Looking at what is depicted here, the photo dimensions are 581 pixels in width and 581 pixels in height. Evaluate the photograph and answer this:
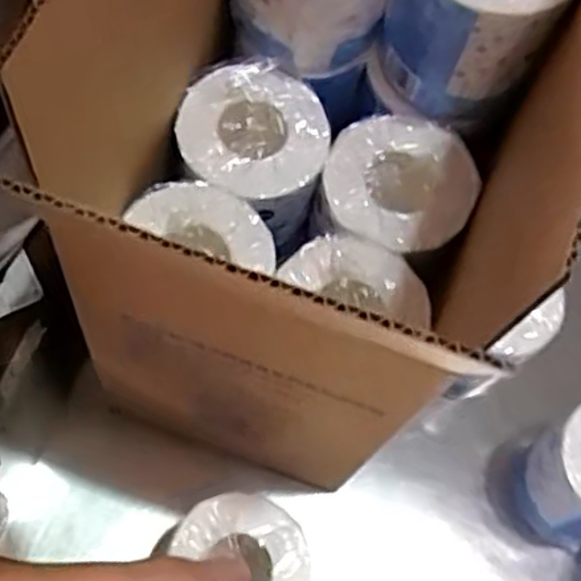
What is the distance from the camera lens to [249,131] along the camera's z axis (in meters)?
0.521

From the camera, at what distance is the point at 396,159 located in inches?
20.78

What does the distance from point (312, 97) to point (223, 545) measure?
0.968ft

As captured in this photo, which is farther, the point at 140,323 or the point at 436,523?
the point at 436,523

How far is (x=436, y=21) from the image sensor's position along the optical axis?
477 mm

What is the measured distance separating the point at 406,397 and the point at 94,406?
1.079 ft

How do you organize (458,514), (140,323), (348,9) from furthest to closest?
1. (458,514)
2. (348,9)
3. (140,323)

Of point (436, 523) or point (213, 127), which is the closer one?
point (213, 127)

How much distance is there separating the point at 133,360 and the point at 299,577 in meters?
0.179

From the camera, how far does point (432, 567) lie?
0.684 metres

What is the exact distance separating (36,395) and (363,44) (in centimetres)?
36.8

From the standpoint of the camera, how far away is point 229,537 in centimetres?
53.2

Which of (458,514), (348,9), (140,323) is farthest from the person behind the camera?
(458,514)

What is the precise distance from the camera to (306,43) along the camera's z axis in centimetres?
51.6

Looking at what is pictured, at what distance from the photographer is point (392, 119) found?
0.535 meters

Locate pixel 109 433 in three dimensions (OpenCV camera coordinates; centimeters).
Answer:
(-14.5, 11.4, 64.8)

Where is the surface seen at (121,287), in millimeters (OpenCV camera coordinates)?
(-87, -1, 421)

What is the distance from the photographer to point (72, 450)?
2.102 feet

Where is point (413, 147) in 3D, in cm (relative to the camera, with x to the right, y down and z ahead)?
(7.6, -8.9, 53.1)

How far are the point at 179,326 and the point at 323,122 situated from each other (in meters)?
0.175

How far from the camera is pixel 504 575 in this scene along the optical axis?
660mm

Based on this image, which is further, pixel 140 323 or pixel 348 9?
pixel 348 9

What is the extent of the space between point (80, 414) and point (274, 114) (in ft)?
0.961
